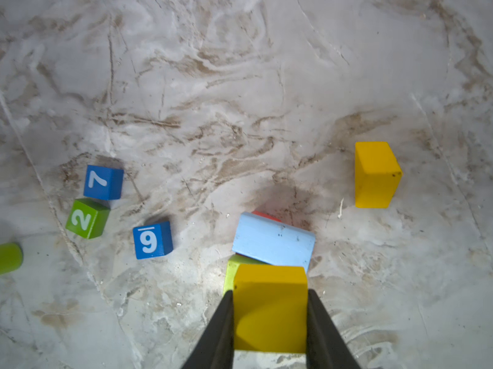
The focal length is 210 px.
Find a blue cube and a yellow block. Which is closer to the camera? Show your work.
Blue cube: pixel (103, 186), depth ≈ 20.8 cm
Yellow block: pixel (269, 287), depth ≈ 8.3 cm
Comparison: 8.3 < 20.8
Answer: yellow block
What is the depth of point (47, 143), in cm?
23.2
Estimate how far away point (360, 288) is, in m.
0.19
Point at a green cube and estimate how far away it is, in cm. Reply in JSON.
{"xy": [88, 214], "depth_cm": 20.9}
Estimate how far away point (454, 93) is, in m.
0.19
